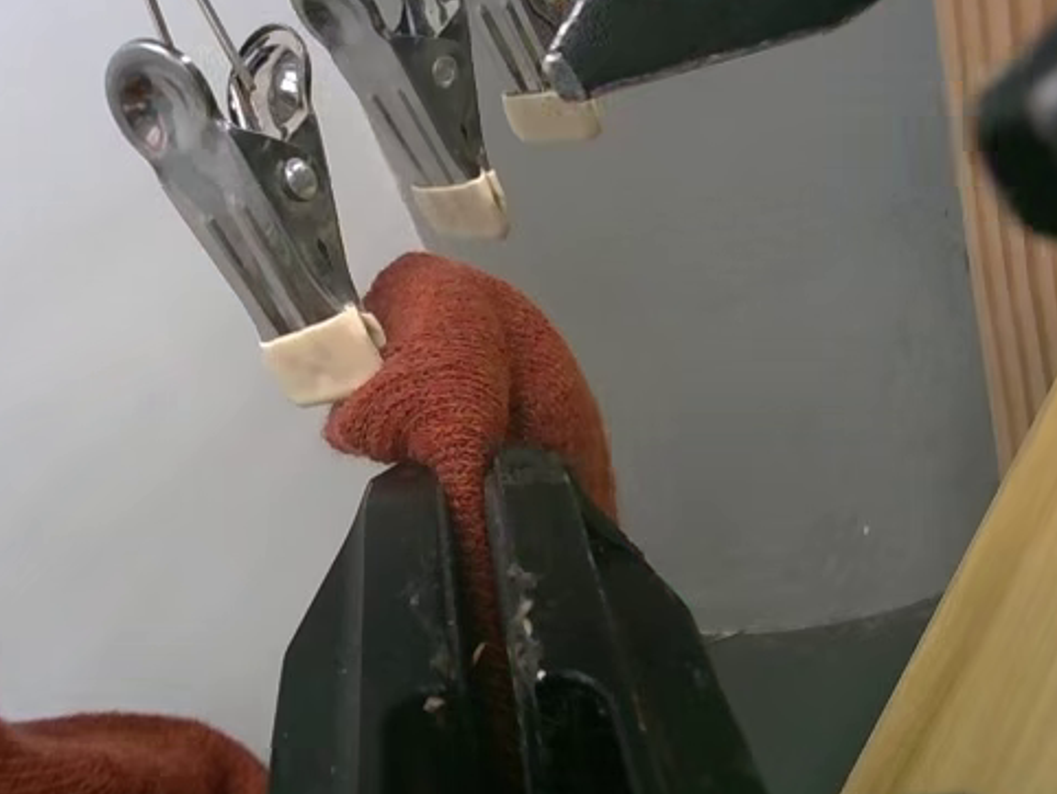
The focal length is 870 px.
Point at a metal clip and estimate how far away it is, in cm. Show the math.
Position in the image: (248, 180)
Endpoints: (166, 189), (311, 98)
Size in pixels = √((311 - 166)² + (189 - 98)²) = 171 px
Real size ≈ 2.2 cm
Distance from the camera = focal length · real size / size in pixels = 870 · 2.2 / 171 = 11.2 cm
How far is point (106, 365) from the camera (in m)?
0.763
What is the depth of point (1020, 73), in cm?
6.1
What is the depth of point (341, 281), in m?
0.104
